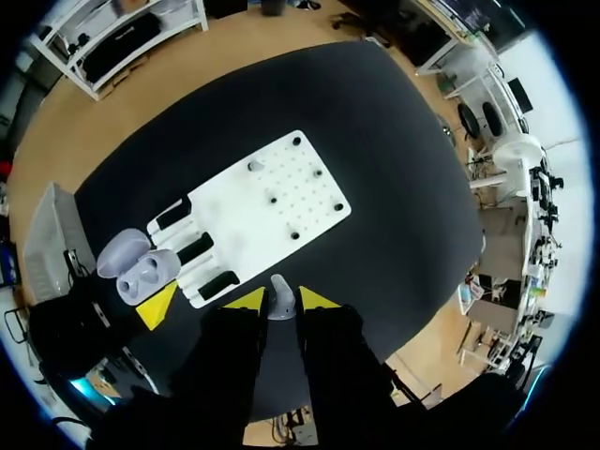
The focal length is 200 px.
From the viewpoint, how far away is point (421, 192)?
0.34m

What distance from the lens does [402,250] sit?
326 mm

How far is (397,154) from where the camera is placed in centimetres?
33.1

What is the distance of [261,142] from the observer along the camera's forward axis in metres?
0.30

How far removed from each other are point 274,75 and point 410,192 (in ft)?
1.13

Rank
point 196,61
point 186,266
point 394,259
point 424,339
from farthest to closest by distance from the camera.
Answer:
point 196,61
point 424,339
point 394,259
point 186,266

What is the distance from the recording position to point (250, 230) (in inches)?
11.24

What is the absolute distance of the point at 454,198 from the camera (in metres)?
0.35

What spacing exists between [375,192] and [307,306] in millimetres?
285

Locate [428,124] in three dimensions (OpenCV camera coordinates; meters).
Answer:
(0.340, -0.228, 0.351)

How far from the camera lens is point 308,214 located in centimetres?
29.7

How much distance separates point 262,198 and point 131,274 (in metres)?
0.21

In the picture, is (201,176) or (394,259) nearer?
(201,176)

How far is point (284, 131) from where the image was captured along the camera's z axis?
11.93 inches

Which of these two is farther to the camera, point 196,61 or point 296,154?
point 196,61

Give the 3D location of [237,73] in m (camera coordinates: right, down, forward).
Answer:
(-0.097, -0.277, 0.296)

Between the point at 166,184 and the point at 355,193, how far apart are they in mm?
313

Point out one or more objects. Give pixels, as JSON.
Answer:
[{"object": "single pale earbud", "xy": [281, 297]}]
